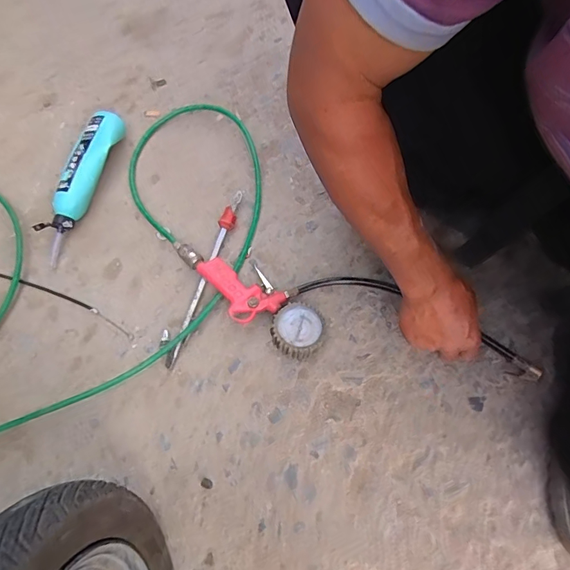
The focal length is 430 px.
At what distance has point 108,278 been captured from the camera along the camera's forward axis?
62.3cm

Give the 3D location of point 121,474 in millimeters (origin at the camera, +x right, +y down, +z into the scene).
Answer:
(-204, 236, 531)

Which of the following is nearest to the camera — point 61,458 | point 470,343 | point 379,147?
point 379,147

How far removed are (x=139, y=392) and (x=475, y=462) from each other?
43.3 cm

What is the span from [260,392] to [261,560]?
189mm

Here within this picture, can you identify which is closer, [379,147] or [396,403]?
[379,147]

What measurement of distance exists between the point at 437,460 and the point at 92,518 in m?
0.383

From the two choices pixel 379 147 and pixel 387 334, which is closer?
pixel 379 147

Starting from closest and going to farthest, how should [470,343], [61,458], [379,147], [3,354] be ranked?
[379,147]
[470,343]
[61,458]
[3,354]

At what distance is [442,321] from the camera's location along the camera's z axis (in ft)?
1.559

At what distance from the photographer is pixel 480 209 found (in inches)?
20.50

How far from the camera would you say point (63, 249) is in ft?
2.091

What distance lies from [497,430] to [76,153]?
2.328 ft

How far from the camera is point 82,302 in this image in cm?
61.1

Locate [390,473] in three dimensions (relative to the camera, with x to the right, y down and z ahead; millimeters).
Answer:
(127, 228, 516)

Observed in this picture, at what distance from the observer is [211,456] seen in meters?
0.532

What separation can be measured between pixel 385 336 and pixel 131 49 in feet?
2.218

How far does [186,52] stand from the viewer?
77.3 cm

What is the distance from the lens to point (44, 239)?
25.66 inches

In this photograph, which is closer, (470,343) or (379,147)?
(379,147)

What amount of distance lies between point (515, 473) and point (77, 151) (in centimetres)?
75.3

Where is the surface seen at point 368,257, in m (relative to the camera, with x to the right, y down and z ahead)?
(0.120, -0.039, 0.614)

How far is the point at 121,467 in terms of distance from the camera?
53.3cm
